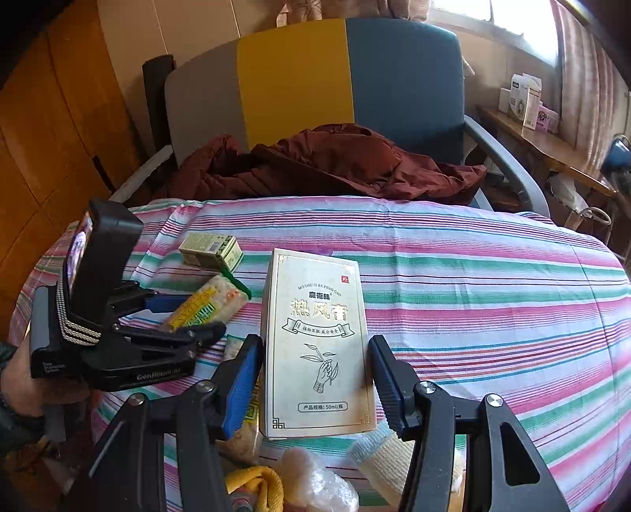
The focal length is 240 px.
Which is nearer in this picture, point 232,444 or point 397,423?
point 397,423

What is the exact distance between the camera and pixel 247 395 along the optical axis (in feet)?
0.28

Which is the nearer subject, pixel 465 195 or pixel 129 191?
pixel 465 195

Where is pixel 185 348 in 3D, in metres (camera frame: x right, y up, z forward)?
(-0.095, -0.054, 0.156)

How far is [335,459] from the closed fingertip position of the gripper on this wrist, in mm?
103

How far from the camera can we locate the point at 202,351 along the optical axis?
0.21 m

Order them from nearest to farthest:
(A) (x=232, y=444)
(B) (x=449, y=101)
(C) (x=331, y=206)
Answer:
(A) (x=232, y=444) → (C) (x=331, y=206) → (B) (x=449, y=101)

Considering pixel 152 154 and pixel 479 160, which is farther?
pixel 152 154

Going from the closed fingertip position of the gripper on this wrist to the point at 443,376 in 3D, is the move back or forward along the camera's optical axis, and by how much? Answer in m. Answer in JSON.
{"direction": "forward", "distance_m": 0.040}

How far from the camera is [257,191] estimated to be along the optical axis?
418 mm

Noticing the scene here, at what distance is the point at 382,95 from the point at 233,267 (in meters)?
0.69

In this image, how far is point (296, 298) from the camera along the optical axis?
11.5cm

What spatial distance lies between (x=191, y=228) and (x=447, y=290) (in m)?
0.35

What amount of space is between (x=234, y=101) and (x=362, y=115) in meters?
0.45

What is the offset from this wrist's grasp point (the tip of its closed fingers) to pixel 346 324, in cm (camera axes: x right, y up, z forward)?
(1.5, 1.3, -1.4)

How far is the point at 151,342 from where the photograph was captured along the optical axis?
0.14 metres

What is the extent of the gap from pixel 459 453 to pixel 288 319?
17.1cm

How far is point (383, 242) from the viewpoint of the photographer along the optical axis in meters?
0.27

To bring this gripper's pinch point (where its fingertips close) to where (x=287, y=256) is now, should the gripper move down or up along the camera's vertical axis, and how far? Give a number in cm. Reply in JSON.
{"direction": "up", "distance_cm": 4.7}

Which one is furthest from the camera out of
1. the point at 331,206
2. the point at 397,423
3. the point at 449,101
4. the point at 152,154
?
the point at 152,154

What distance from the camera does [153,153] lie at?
111.5 cm

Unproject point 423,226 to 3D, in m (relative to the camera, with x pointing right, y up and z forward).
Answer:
(0.135, 0.061, 0.273)

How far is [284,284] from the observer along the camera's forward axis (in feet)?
0.39

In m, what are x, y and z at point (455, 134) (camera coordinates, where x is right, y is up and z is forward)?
(0.463, 0.462, 0.594)

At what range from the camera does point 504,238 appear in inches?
9.73

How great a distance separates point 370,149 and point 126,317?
0.46 meters

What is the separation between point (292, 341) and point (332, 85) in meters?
0.78
